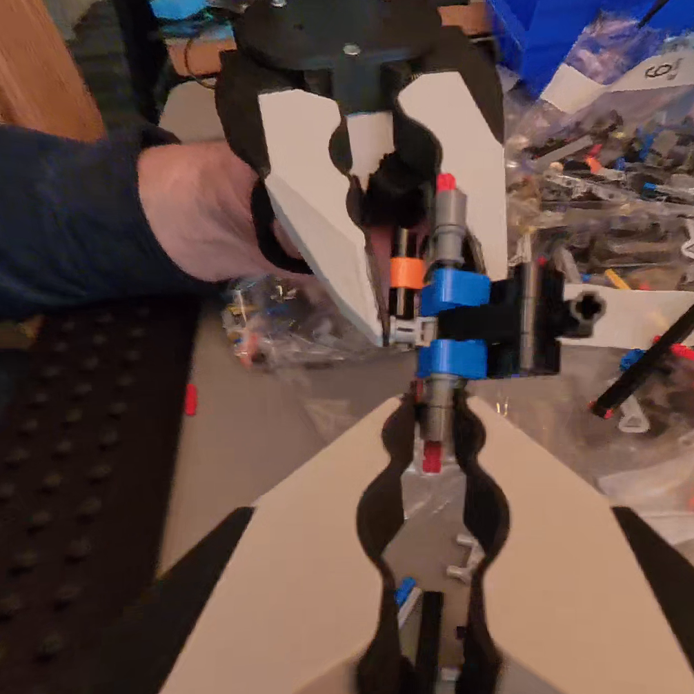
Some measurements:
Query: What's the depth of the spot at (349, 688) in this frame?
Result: around 6.2cm
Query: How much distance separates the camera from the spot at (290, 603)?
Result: around 7.3cm
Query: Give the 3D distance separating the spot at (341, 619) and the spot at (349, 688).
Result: around 0.9cm
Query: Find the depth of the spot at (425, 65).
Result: around 21.5cm
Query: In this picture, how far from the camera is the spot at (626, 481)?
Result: around 23.7cm
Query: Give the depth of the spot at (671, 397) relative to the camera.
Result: around 26.4cm
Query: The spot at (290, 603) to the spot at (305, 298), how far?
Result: around 31.4cm
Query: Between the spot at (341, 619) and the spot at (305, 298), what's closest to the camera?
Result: the spot at (341, 619)
